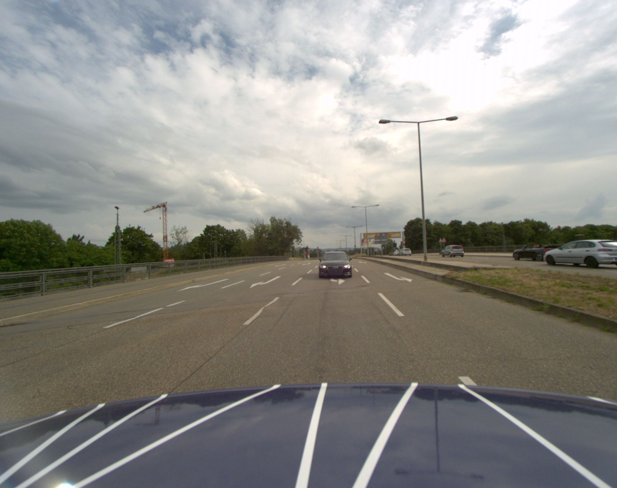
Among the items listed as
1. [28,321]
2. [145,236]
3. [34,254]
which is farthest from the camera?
[145,236]

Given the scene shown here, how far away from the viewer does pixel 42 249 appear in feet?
189

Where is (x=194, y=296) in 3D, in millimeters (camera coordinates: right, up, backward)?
(-4649, -2154, -11286)

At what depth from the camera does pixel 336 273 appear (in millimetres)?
14129

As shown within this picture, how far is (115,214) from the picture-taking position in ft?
94.8

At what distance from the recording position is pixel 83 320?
7990mm

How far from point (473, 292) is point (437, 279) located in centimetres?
330

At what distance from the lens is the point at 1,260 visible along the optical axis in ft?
176

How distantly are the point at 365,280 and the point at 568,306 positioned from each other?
28.2 feet

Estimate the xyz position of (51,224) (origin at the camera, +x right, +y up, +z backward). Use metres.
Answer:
(-55.12, 4.11, -61.48)

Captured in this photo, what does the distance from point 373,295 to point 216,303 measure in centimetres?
549

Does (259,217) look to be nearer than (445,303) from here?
No

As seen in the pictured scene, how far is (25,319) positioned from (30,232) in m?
70.2

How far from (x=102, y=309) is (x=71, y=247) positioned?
226 feet

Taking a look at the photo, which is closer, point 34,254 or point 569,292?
point 569,292

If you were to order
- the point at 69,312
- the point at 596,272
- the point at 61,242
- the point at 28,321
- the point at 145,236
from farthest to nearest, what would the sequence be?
the point at 145,236 → the point at 61,242 → the point at 596,272 → the point at 69,312 → the point at 28,321

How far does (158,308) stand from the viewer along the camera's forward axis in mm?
8903

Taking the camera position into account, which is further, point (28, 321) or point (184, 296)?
point (184, 296)

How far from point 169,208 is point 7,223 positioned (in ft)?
99.6

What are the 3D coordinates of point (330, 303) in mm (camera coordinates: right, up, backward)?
(752, -1913, -8486)

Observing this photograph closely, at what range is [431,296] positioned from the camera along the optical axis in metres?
8.91

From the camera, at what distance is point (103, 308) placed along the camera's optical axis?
379 inches

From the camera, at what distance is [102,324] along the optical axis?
7277mm
